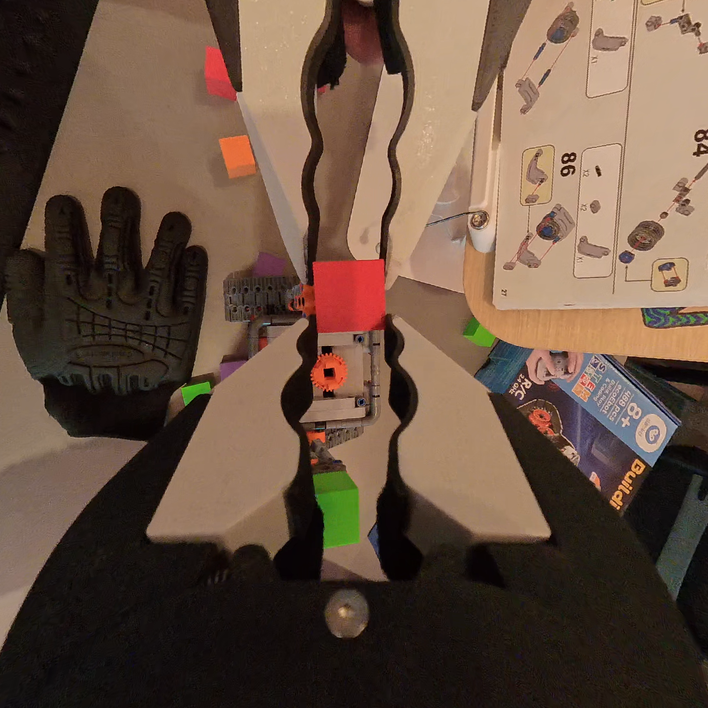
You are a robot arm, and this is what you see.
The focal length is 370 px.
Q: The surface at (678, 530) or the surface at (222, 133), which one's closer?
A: The surface at (222, 133)
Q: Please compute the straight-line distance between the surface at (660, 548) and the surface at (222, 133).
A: 59.9 in
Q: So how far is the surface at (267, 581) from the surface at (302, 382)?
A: 2.2 in
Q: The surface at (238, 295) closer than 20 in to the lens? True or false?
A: True
